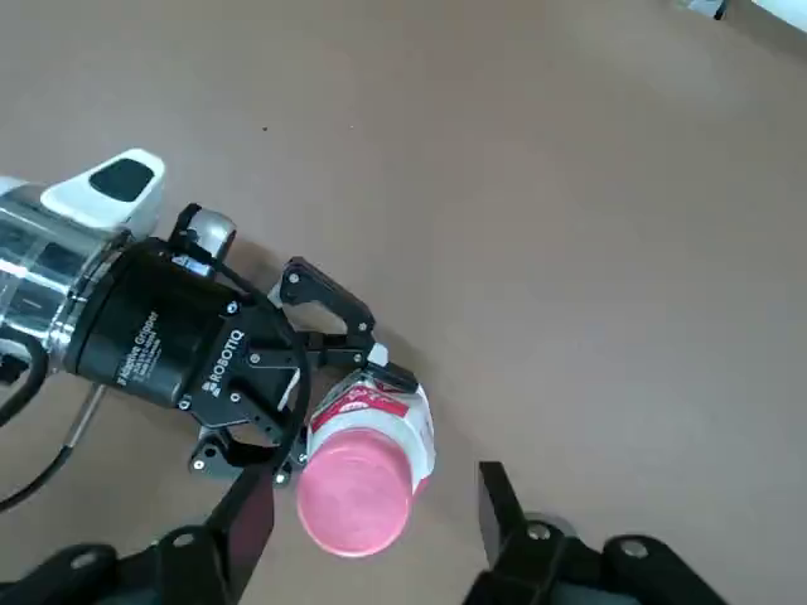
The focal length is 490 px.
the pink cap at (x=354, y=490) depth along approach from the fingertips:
9 mm
